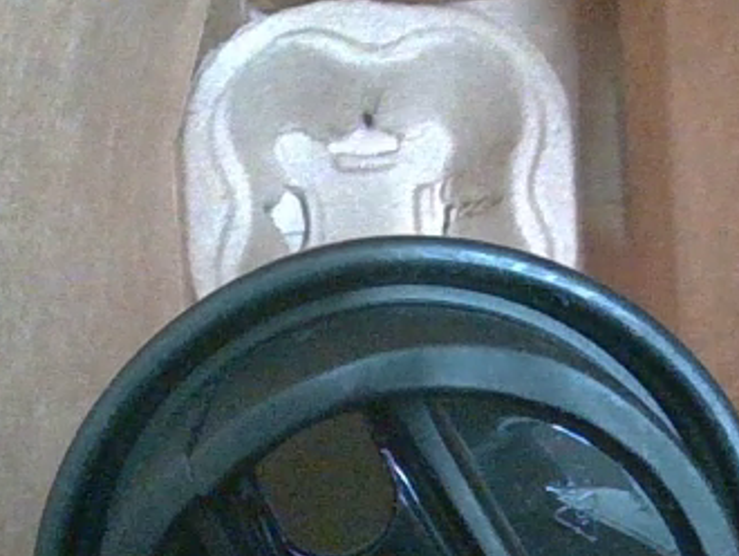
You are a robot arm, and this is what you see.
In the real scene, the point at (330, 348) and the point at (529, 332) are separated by 21 mm, point to point.
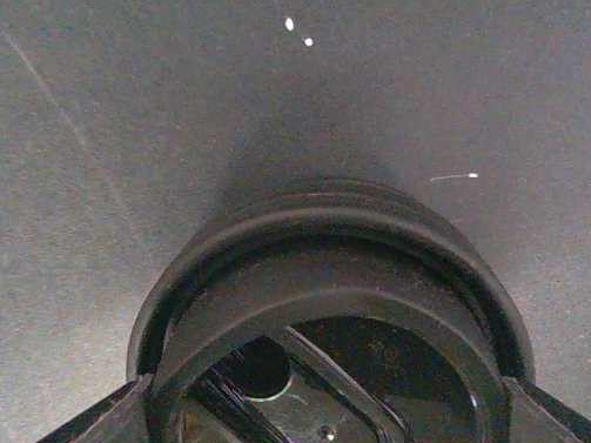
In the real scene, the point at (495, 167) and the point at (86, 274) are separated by 126 mm, point to point.
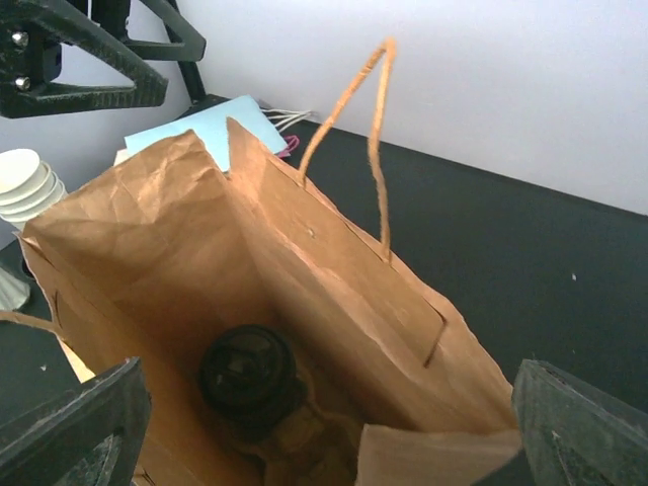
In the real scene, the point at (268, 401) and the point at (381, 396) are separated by 100 mm, point to point.
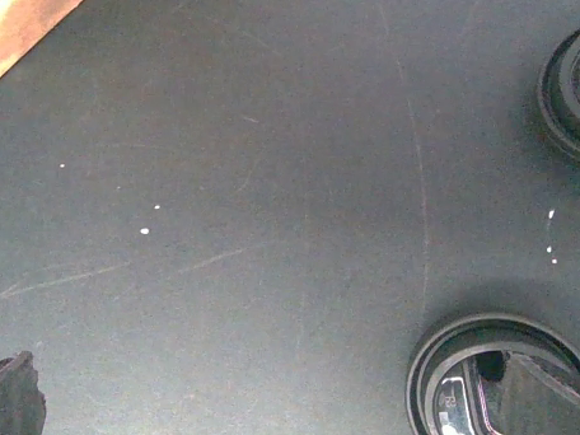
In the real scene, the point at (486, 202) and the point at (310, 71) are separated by 138 mm, point to point.
